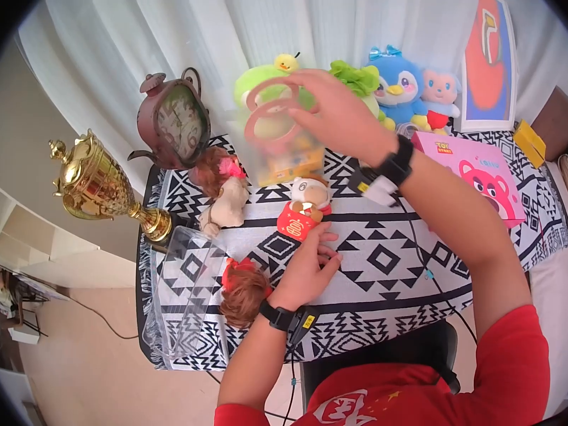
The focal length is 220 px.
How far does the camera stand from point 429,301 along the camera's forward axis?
34.0cm

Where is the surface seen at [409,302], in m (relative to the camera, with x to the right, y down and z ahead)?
(0.245, 0.174, 0.348)

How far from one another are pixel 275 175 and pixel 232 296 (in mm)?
265

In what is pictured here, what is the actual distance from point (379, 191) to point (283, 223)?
0.683ft

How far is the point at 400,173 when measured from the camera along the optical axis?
214 millimetres

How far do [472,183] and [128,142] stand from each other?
878 millimetres

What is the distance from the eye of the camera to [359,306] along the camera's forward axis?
0.363m

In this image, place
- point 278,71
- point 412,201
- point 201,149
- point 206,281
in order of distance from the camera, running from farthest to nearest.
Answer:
point 201,149 > point 206,281 > point 278,71 > point 412,201

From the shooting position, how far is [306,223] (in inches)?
15.77

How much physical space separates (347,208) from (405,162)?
0.790ft

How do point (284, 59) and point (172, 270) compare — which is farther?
point (172, 270)

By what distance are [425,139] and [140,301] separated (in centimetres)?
79.6

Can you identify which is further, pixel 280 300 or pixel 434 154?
pixel 434 154

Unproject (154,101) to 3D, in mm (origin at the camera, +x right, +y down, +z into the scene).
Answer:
(-227, -196, 296)

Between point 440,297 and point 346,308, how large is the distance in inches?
8.19

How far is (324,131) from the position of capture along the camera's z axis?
0.240 m

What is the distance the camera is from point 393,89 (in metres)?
0.398

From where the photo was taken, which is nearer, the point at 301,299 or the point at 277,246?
the point at 301,299

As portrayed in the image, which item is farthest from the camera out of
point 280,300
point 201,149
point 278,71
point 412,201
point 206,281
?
point 201,149

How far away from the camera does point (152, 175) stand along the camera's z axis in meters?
0.572

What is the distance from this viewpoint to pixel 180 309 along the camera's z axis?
1.323 feet

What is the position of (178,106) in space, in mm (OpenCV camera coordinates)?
(-221, -223, 379)

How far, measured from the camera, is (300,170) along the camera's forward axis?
0.460 metres
